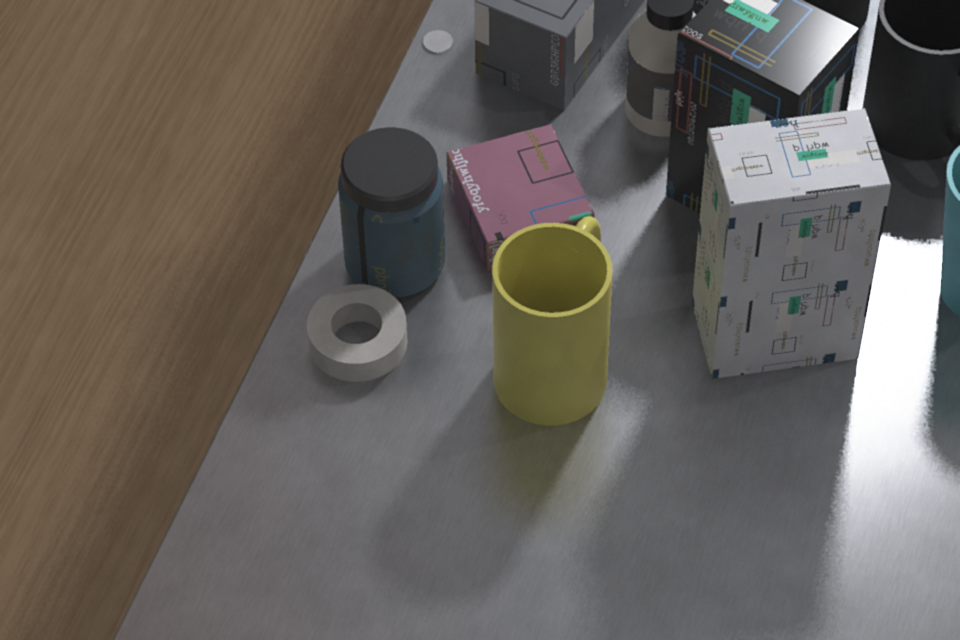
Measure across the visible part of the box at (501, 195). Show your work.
True span ~ 7.7 cm
Edge pixels: (462, 214), (569, 163)
Span in the image = sqrt((569 - 462)**2 + (214 - 163)**2) = 119 px
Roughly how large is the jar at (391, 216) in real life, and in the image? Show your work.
True span ~ 11.0 cm
Edge pixels: (388, 127), (395, 296)
Span in the image = sqrt((395 - 388)**2 + (296 - 127)**2) = 169 px
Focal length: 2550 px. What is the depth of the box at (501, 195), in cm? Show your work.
Distance from the camera = focal length * true span / span in the image = 2550 * 7.7 / 119 = 165.0 cm
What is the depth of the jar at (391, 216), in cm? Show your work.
Distance from the camera = focal length * true span / span in the image = 2550 * 11.0 / 169 = 166.0 cm
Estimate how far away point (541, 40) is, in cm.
166.9
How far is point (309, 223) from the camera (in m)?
2.63
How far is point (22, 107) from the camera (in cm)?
273.4
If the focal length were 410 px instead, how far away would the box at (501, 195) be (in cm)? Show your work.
Distance from the camera = focal length * true span / span in the image = 410 * 7.7 / 119 = 26.5 cm
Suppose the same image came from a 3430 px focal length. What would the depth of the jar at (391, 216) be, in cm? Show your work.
Distance from the camera = focal length * true span / span in the image = 3430 * 11.0 / 169 = 223.3 cm
